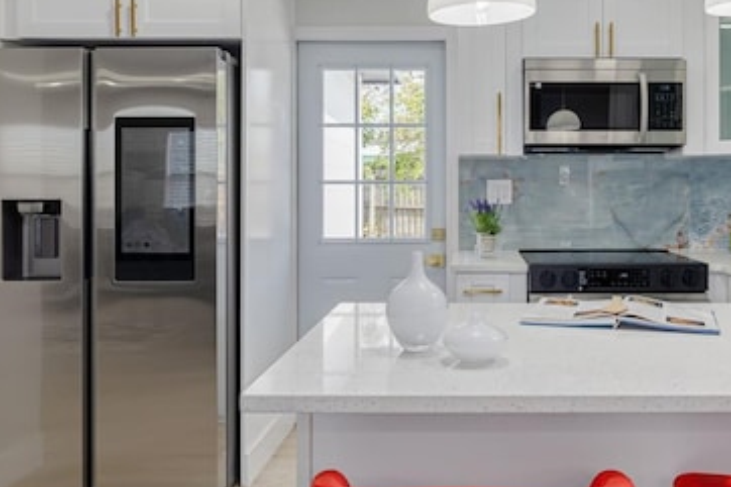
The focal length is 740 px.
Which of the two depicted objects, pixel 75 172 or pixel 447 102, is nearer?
pixel 75 172

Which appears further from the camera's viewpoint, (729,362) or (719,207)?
(719,207)

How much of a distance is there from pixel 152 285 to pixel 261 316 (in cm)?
53

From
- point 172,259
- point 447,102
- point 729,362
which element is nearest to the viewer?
point 729,362

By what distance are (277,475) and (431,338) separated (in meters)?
2.04

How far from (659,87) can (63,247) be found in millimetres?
2643

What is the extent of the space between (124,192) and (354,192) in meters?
1.26

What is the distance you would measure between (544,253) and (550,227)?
0.21 meters

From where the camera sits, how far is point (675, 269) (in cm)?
312

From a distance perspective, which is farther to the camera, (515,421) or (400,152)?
(400,152)

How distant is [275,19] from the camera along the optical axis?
3.51 meters

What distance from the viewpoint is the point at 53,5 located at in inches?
125

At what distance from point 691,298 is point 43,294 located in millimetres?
2662

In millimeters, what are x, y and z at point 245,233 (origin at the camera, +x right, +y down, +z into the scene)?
(-484, -48, 3175)

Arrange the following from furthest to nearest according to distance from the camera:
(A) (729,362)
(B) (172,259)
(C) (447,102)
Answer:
1. (C) (447,102)
2. (B) (172,259)
3. (A) (729,362)

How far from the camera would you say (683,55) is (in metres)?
3.32

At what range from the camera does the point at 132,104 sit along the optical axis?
9.80 feet

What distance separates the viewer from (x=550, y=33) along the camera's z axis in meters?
3.40

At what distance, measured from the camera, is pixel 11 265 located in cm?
310

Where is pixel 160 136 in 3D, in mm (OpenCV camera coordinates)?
(-778, -420, 2988)

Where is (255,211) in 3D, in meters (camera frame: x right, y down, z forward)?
(-0.46, -0.14, 3.27)

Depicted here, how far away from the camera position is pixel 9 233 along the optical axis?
3082mm

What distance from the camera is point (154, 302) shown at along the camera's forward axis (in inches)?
120
